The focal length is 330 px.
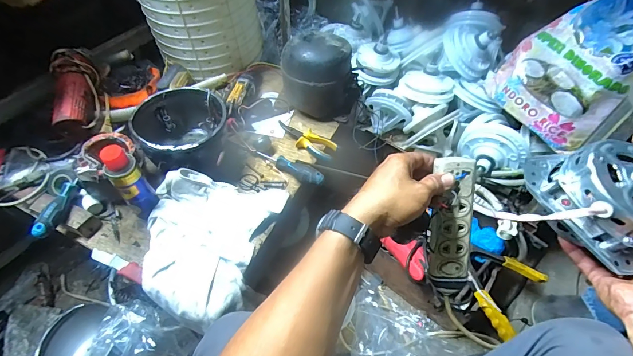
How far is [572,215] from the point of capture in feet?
1.297

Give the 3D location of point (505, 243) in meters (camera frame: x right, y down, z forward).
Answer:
(0.445, 0.156, 0.801)

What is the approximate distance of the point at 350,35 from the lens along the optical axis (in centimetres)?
104.8

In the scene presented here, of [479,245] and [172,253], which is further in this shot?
[479,245]

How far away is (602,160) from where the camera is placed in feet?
1.295

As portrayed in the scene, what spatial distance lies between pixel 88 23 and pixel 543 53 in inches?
44.70

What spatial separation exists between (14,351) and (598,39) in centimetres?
139.0

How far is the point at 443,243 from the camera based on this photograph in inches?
16.67

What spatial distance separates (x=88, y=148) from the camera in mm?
607

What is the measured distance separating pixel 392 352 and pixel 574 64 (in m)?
0.673

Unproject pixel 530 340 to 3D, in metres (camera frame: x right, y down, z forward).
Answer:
(0.253, 0.193, 0.403)

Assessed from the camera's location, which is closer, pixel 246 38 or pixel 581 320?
pixel 581 320

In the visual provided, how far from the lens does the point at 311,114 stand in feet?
2.594

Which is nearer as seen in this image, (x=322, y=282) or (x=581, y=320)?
(x=322, y=282)

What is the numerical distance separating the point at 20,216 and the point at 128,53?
1.910 ft

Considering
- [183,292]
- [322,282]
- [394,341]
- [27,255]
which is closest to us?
[322,282]

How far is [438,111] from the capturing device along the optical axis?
88.2cm

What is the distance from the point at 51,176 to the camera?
24.83 inches

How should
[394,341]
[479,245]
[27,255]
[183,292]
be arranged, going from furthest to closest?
[27,255] → [479,245] → [394,341] → [183,292]

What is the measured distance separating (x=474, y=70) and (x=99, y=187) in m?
0.909

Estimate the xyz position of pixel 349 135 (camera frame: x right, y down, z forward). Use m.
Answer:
(0.084, -0.109, 0.854)

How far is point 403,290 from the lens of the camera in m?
0.843

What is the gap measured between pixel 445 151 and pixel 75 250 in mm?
1086
